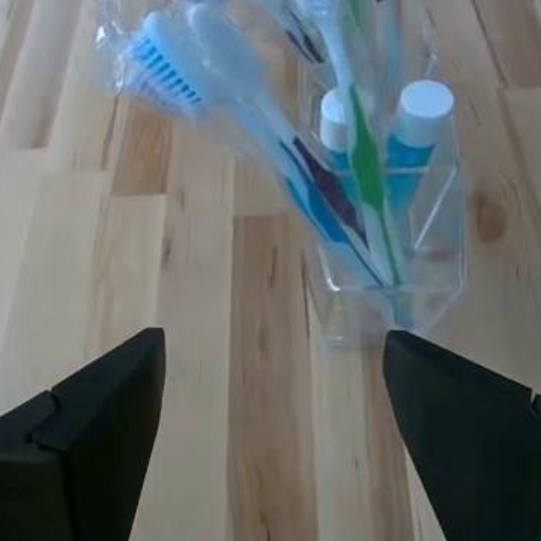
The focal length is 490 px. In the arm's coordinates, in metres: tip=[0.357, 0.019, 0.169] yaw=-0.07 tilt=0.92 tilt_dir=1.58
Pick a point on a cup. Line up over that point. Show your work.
Cup: pixel (385, 271)
Where the gripper would land: (295, 481)
Offset right in the picture ≈ 0.047 m
Offset up in the picture ≈ 0.078 m
Picture right, in the arm's axes = (cos(yaw), sin(yaw)) = (cos(-0.07), sin(-0.07)) = (0.998, -0.070)
Picture up, in the arm's axes = (-sin(yaw), cos(yaw)) = (0.070, 0.998)
Move = offset right * picture right + offset up * picture up = 0.047 * (0.998, -0.070) + 0.078 * (0.070, 0.998) = (0.052, 0.075) m
Goal = tip + move = (0.357, 0.019) + (0.052, 0.075) = (0.409, 0.094) m
Length of the move = sqrt(0.052^2 + 0.075^2) = 0.091 m
Lined up before moving (within 0.02 m)? 0.091 >= 0.02, so no
